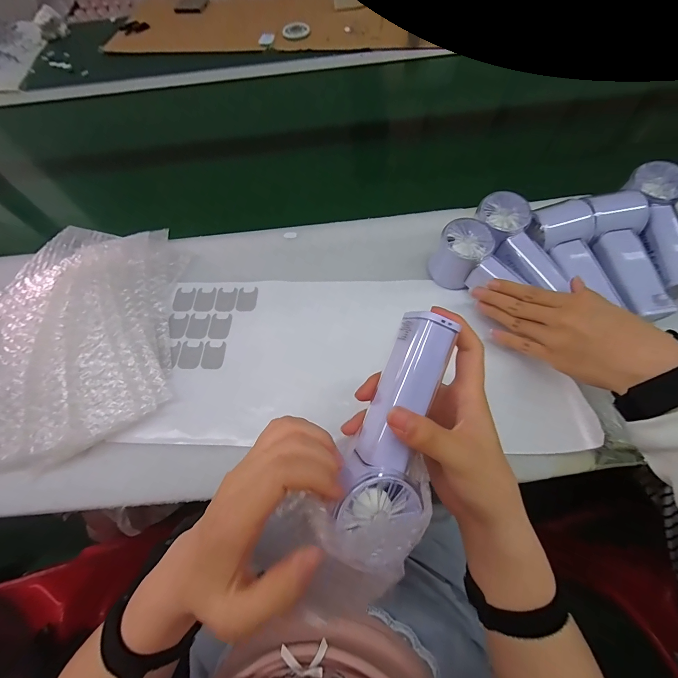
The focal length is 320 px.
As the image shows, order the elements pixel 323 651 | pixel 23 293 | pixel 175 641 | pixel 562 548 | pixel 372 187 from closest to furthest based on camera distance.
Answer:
1. pixel 175 641
2. pixel 323 651
3. pixel 23 293
4. pixel 372 187
5. pixel 562 548

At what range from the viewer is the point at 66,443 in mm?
302

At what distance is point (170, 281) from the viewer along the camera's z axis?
40.3cm

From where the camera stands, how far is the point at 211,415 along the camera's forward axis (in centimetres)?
34.4

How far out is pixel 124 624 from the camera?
20.9 cm

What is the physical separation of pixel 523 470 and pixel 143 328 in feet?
1.356

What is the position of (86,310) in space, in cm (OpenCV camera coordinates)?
(-26.7, -3.0, 34.1)

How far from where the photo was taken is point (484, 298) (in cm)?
33.2

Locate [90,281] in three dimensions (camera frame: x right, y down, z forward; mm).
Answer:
(-276, -64, 359)

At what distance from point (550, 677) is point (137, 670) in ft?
0.917

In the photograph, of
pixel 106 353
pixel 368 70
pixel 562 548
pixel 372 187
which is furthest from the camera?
pixel 562 548

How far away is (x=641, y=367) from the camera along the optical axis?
0.227m

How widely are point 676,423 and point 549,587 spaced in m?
0.137

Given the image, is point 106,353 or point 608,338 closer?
point 608,338

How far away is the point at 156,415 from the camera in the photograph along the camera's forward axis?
1.076 ft

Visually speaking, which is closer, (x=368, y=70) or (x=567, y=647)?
(x=567, y=647)

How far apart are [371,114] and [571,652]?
0.836m

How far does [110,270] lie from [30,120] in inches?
23.68

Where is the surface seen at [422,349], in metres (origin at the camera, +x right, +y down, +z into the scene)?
(0.052, 0.006, 0.201)

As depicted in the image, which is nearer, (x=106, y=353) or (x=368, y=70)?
(x=106, y=353)

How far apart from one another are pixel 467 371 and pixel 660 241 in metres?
0.322

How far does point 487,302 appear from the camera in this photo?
0.332 m

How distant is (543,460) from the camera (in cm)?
29.6
